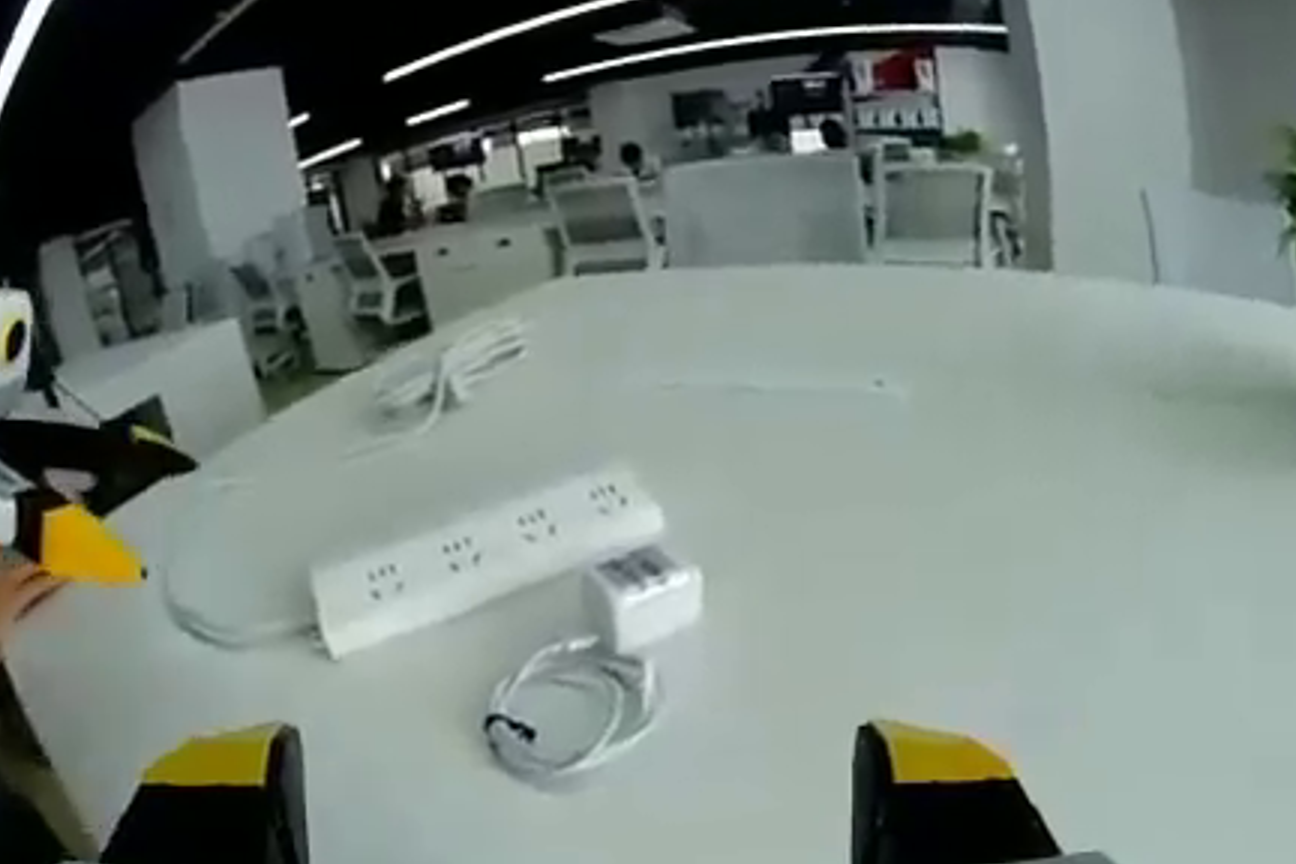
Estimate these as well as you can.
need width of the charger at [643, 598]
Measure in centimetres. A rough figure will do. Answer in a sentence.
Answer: Edge to edge, the charger at [643, 598] spans 5 cm.
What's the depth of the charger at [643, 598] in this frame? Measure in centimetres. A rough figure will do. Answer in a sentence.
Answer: Measured from the camera, the charger at [643, 598] is 28 cm away.
